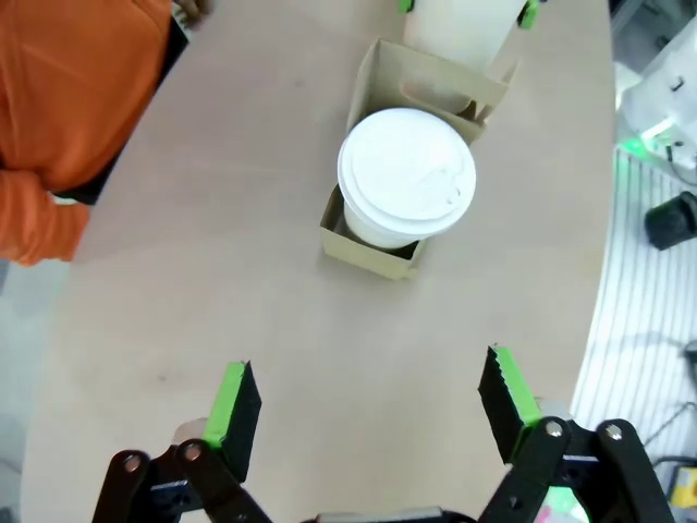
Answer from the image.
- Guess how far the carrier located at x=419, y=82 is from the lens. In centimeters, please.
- About 23.8 centimeters.
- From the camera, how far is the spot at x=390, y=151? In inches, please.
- About 9.5 inches.
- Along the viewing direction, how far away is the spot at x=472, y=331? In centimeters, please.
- About 39.5 centimeters.
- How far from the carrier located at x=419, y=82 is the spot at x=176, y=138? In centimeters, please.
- About 33.0 centimeters.
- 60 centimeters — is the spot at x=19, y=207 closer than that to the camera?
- Yes.
